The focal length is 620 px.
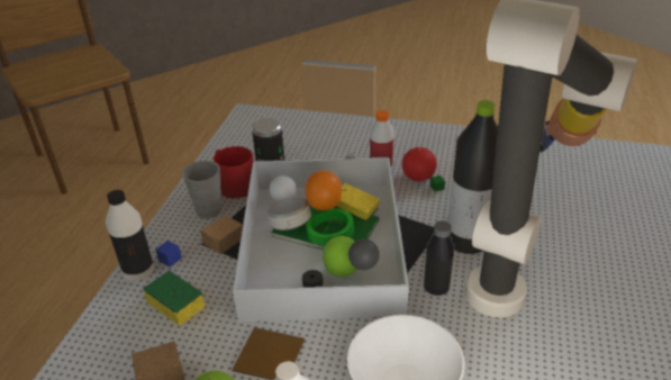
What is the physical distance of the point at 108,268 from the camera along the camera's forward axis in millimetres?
2373

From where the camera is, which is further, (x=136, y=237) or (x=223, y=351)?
(x=136, y=237)

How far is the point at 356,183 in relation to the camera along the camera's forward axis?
1.414 metres

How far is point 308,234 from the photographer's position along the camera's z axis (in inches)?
49.13

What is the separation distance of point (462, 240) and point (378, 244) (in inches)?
6.64

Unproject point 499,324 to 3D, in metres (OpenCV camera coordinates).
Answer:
(0.289, 0.236, 1.079)

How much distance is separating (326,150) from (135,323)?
2.128 feet

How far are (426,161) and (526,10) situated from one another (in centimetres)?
65.3

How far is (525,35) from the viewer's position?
74.6 centimetres

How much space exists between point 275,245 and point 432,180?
0.388 metres

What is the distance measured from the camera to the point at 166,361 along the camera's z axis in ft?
3.177

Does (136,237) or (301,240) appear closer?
(136,237)

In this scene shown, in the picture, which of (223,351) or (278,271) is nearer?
(223,351)

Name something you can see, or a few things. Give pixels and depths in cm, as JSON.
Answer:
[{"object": "box", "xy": [221, 234], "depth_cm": 124.0}, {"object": "bottle", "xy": [128, 237], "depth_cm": 113.3}]

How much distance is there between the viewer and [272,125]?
139.2 centimetres

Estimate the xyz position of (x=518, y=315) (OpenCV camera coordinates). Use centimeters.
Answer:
(32.7, 22.4, 109.5)

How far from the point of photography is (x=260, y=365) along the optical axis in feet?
3.333

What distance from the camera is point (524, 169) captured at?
898 mm
